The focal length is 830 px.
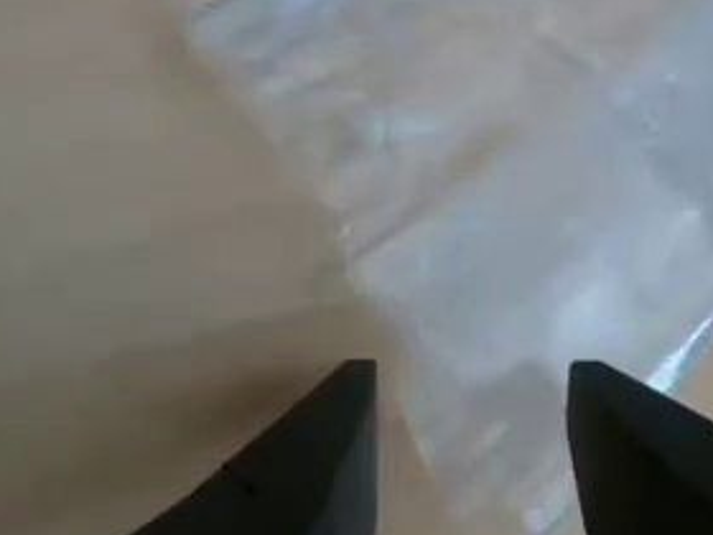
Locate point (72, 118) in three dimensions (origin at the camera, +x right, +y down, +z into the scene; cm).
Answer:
(-3.2, -1.7, 9.6)

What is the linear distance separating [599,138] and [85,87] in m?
0.10

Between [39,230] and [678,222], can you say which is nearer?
[39,230]

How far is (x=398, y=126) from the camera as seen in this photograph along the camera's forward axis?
12.3 cm

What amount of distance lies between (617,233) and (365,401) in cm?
8.3

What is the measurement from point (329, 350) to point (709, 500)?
0.06m

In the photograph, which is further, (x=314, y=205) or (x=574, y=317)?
(x=574, y=317)

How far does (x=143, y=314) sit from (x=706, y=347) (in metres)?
0.13

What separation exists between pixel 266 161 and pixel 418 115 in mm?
28

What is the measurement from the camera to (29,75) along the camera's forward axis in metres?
0.09

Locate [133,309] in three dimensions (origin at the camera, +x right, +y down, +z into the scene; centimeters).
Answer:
(-2.7, 0.5, 10.1)

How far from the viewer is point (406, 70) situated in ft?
0.41

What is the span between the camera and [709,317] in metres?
0.18

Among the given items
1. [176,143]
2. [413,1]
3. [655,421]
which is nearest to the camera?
[655,421]

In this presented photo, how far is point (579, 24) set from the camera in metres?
0.15

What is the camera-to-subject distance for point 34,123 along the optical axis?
3.67 inches

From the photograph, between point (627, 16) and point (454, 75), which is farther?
point (627, 16)

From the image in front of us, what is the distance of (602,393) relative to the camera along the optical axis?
0.299 ft

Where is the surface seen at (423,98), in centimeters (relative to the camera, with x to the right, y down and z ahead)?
(1.1, -2.6, 12.6)

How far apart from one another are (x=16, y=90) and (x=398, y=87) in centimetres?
5.4

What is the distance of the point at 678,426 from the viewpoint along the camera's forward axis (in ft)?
0.27

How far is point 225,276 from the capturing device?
0.354 feet

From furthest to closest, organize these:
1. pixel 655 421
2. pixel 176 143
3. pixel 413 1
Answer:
pixel 413 1
pixel 176 143
pixel 655 421
